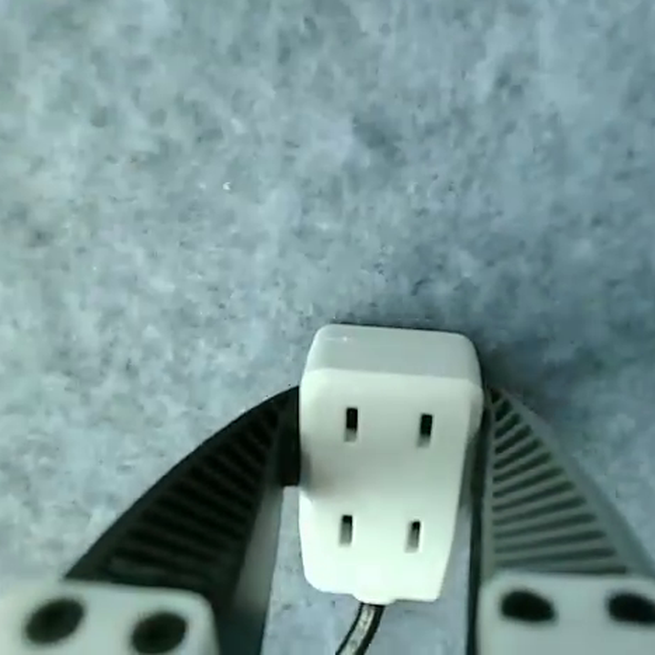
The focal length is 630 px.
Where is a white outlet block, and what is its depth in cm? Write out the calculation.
Location: (386, 473)
Edge pixels: (302, 461), (463, 470)
Span in pixels = √((463 − 302)² + (470 − 461)²) = 161 px
Actual span ≈ 2.8 cm
Depth = focal length × actual span / span in pixels = 630 × 2.8 / 161 = 11.0 cm
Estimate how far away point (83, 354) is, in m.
0.119
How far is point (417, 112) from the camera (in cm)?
9.9
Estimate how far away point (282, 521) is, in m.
0.137
